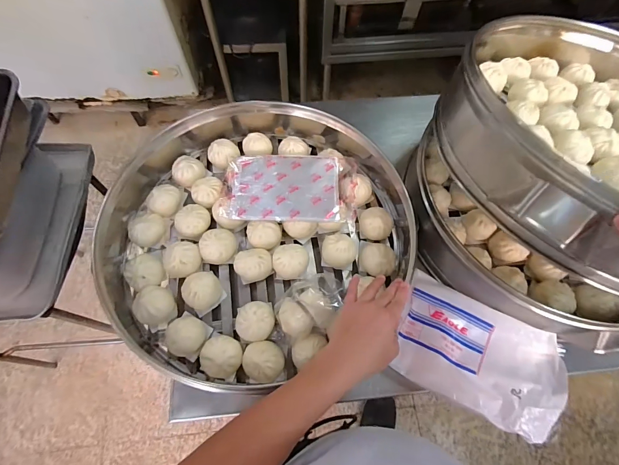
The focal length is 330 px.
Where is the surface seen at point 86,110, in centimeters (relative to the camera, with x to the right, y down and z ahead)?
(-132.2, -72.4, 195.9)

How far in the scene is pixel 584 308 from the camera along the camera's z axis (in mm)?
603

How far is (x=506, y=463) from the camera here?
130.5 centimetres

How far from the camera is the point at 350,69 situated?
2.102m

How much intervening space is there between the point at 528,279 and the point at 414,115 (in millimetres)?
469

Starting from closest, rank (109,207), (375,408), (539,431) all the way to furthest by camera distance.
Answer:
1. (539,431)
2. (109,207)
3. (375,408)

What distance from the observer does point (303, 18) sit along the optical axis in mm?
1423

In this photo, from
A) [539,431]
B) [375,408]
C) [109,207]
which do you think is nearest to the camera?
[539,431]

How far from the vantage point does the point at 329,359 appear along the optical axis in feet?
1.454

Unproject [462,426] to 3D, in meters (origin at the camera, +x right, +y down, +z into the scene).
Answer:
(0.621, 0.789, 1.343)

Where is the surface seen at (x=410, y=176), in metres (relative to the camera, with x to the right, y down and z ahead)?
(0.223, -0.124, 0.732)

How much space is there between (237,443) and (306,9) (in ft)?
5.086

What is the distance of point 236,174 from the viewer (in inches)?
26.18

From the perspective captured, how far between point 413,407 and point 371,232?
41.91 inches

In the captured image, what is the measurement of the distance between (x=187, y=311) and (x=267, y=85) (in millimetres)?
1845

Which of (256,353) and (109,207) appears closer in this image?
(256,353)

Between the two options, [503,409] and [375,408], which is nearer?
[503,409]

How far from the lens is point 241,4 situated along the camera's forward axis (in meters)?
1.445

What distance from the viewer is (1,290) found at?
2.317ft

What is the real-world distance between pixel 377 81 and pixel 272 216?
186.4 cm

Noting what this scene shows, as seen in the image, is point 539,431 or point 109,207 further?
point 109,207

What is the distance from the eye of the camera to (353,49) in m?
1.577
